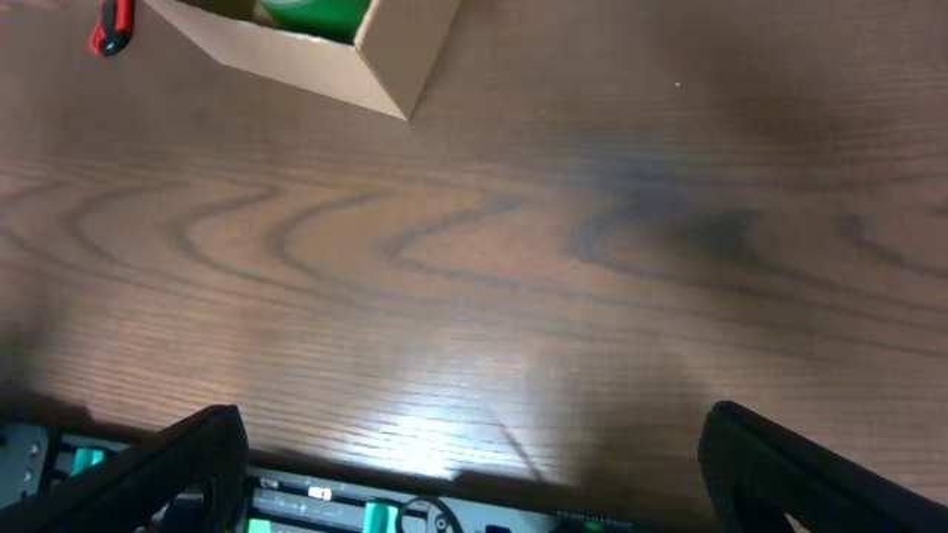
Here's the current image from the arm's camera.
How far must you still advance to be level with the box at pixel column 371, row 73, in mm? 261 millimeters or so.
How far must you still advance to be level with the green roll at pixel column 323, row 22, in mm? 342 millimeters or so.
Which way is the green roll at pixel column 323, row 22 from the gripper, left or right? Left, as far as I can tell.
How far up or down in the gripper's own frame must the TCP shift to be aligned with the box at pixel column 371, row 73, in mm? Shift 55 millimeters up.
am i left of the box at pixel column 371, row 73 no
